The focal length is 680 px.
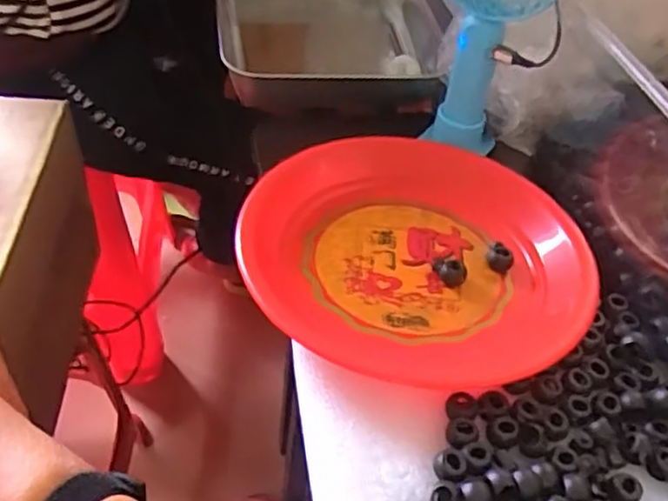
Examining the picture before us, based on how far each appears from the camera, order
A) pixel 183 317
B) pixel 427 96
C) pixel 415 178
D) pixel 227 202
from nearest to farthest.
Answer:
pixel 415 178
pixel 427 96
pixel 227 202
pixel 183 317

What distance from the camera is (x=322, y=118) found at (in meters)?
0.608

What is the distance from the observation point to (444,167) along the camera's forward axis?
1.715 ft

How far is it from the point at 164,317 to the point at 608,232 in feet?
3.319

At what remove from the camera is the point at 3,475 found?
0.321 metres

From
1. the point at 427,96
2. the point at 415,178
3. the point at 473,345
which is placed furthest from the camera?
the point at 427,96

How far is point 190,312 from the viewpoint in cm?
135.2

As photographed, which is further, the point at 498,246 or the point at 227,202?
the point at 227,202

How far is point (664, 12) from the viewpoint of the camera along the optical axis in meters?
0.626

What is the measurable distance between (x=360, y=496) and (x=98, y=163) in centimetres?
68.2

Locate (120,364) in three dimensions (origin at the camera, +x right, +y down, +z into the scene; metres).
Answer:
(-0.353, 0.188, 1.131)

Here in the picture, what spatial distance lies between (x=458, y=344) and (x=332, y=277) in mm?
93

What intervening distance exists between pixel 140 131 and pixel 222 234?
9.97 inches

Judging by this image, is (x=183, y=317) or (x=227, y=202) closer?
(x=227, y=202)

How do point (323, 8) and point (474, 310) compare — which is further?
point (323, 8)

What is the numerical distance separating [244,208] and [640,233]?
27.5 centimetres

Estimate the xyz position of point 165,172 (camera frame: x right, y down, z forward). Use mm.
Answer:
(-226, -105, 919)

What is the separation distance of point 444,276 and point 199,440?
82.6 centimetres

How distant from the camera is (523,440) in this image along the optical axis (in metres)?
0.371

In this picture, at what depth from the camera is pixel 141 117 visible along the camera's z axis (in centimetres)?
86.7

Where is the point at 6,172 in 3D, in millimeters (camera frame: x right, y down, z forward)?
(-292, -69, 610)

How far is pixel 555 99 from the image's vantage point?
0.567 meters

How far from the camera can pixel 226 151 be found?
89.7 centimetres
